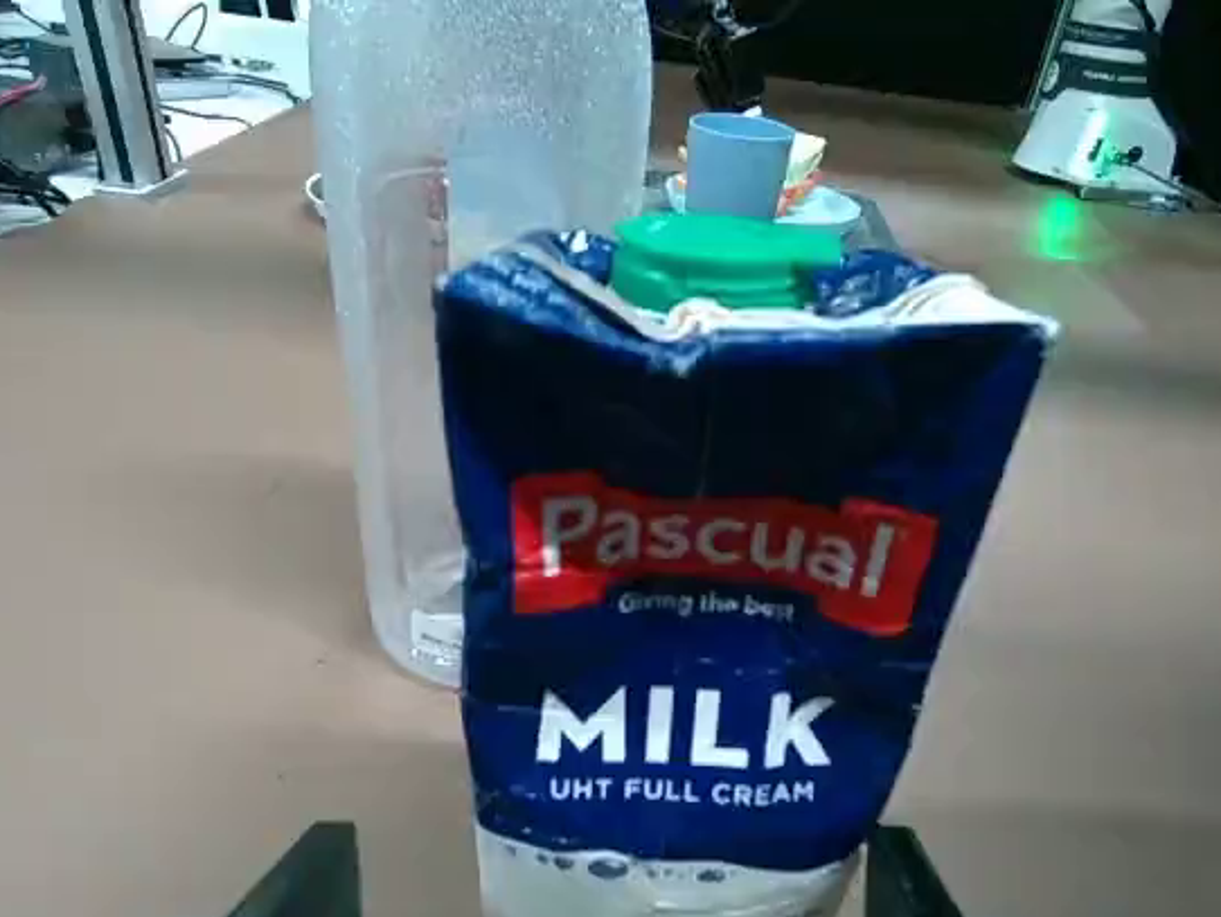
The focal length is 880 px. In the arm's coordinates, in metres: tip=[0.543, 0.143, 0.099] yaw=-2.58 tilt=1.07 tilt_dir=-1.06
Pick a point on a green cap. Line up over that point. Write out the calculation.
Green cap: at (672, 257)
Going straight down, the gripper lands at: (618, 836)
Error right in the image ≈ 0.002 m
Error up in the image ≈ 0.031 m
Image right, in the arm's axes = (cos(yaw), sin(yaw)) = (cos(-2.58), sin(-2.58)) = (-0.846, -0.533)
Image up, in the arm's axes = (-sin(yaw), cos(yaw)) = (0.533, -0.846)
Move = error right * image right + error up * image up = 0.002 * (-0.846, -0.533) + 0.031 * (0.533, -0.846) = (0.015, -0.027) m
Target = tip + move = (0.543, 0.143) + (0.015, -0.027) = (0.558, 0.116) m
Length of the move = sqrt(0.015^2 + (-0.027)^2) = 0.031 m
Already lined up (within 0.02 m)? 0.031 >= 0.02, so no
